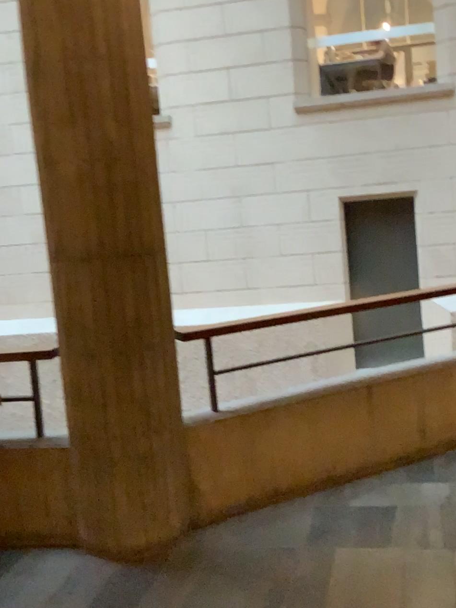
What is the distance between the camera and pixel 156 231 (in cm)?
354

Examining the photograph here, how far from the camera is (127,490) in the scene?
3524mm

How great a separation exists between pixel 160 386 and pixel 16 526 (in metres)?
1.05

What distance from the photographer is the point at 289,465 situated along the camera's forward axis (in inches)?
161

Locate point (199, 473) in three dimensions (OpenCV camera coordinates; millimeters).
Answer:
(-139, 840, 3830)

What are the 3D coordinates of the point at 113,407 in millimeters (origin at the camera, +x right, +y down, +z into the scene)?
(-513, 467, 3466)

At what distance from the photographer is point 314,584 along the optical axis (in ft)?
10.2

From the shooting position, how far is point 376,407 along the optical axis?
4328 millimetres

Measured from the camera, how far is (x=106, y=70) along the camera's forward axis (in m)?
3.29

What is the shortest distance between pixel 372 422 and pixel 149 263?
65.8 inches

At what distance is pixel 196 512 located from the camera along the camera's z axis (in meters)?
3.81

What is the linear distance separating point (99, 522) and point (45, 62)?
81.9 inches

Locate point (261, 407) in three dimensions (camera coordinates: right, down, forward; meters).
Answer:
(0.17, 0.54, 3.97)

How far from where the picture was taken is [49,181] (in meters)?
3.39

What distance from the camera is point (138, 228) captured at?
136 inches
